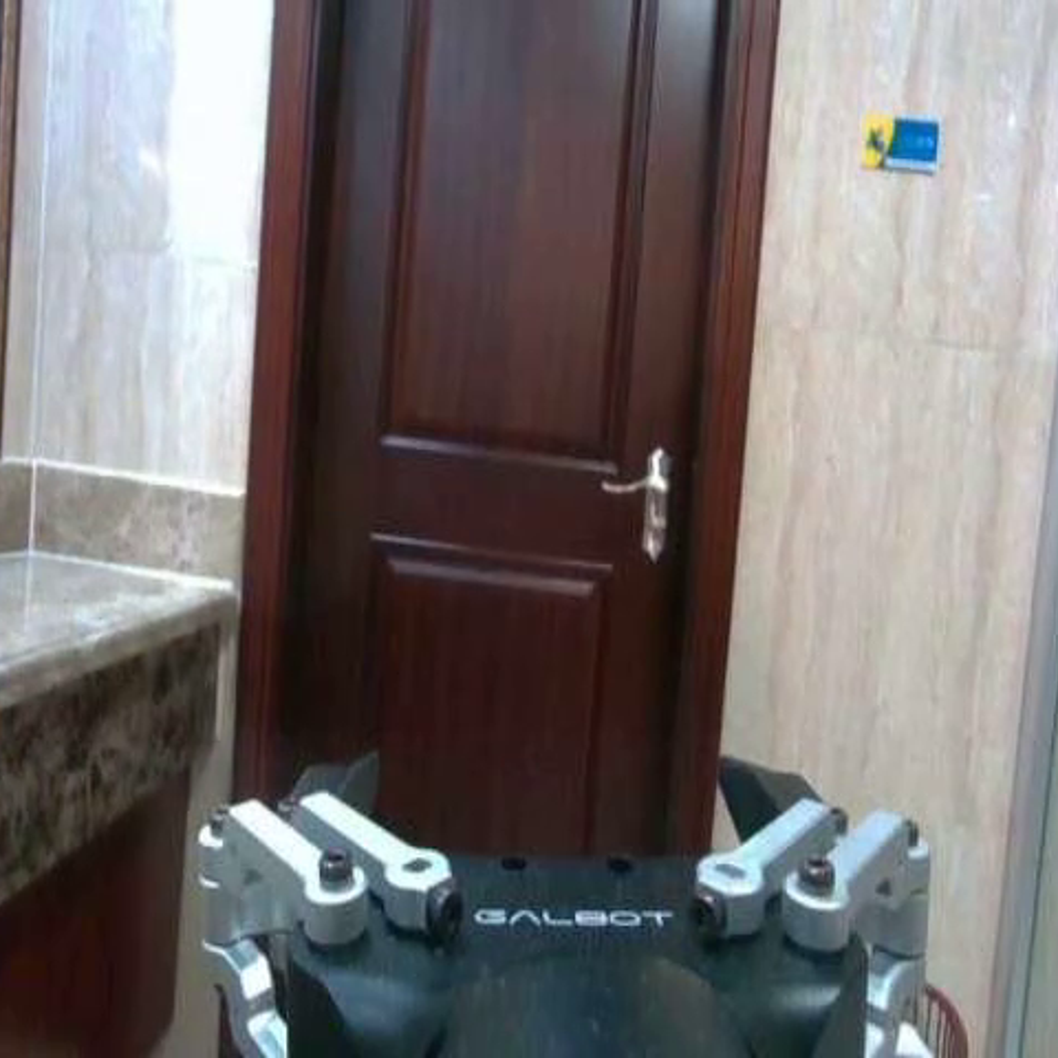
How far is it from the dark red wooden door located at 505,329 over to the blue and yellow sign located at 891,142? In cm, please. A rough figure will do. 69
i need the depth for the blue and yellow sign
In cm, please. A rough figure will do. 119
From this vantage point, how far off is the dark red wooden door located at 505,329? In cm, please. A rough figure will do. 129
